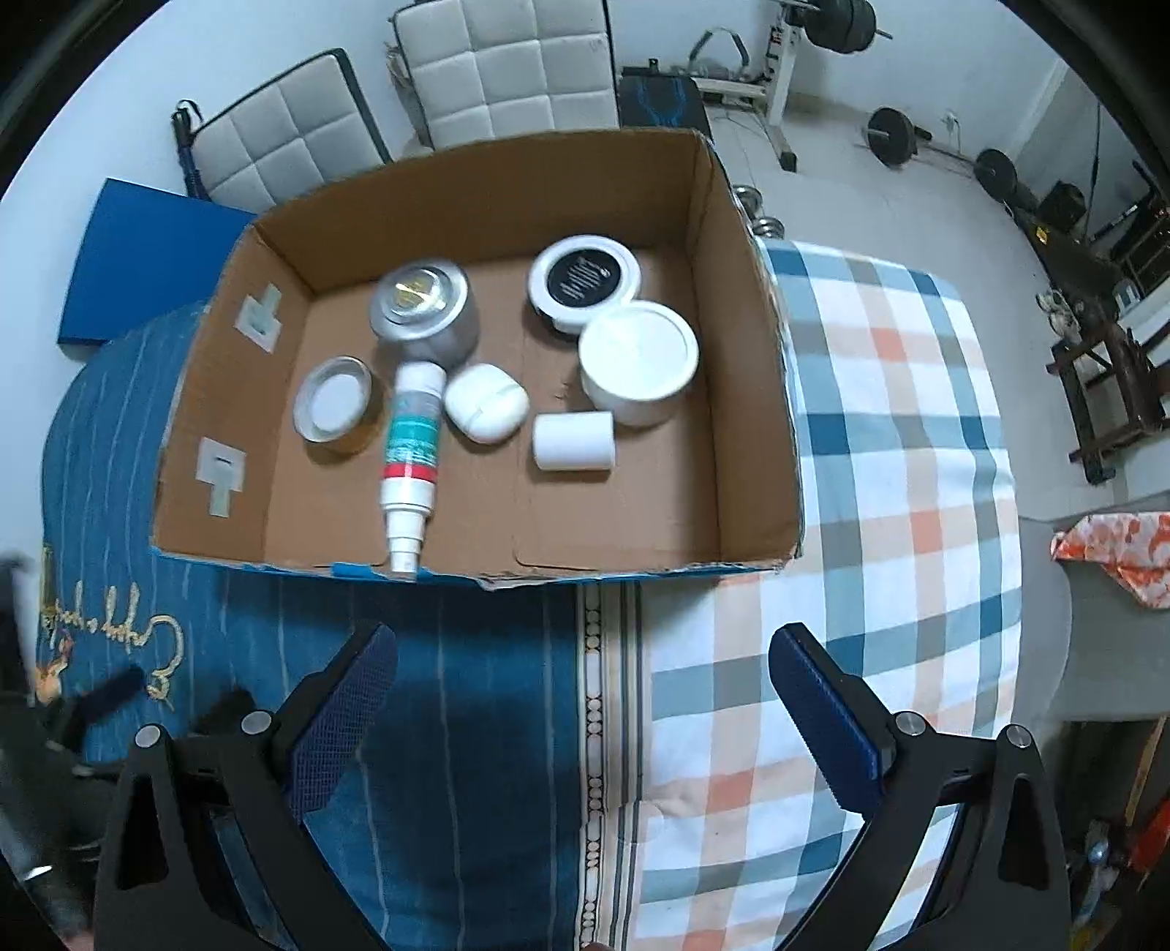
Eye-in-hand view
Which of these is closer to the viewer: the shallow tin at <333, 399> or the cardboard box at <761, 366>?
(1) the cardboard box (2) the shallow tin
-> 1
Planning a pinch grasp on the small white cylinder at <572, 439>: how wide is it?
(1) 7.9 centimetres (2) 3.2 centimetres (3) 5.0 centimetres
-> 2
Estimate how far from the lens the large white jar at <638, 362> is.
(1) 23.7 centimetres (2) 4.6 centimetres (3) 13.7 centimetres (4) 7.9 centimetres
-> 1
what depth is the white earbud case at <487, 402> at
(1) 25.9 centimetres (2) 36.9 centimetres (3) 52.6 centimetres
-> 1
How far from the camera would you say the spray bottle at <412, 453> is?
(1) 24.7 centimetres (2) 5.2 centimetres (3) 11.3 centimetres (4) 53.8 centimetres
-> 1
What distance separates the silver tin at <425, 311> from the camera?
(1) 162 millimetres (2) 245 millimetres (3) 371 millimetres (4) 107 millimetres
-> 2
